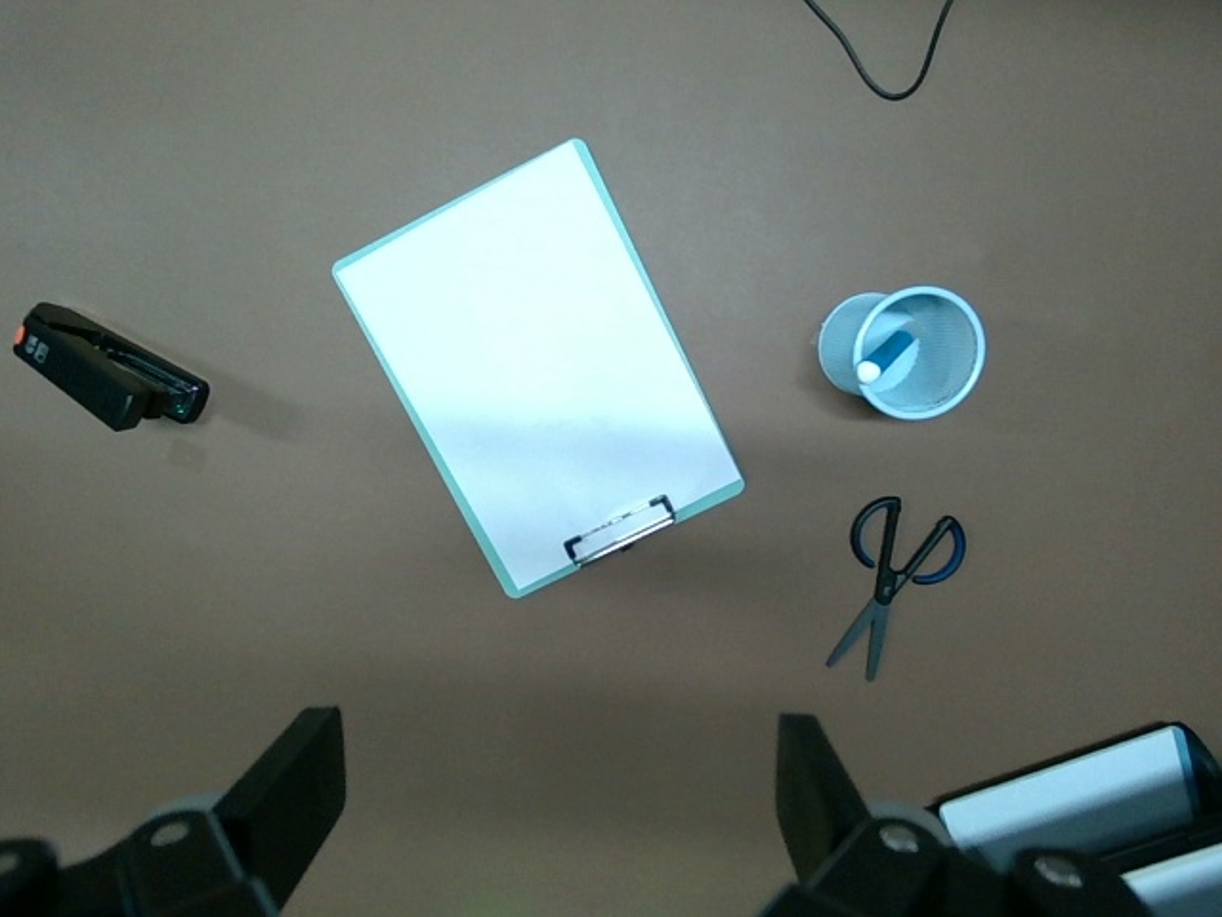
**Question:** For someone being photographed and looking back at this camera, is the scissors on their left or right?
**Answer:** left

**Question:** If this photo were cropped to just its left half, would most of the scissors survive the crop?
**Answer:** no

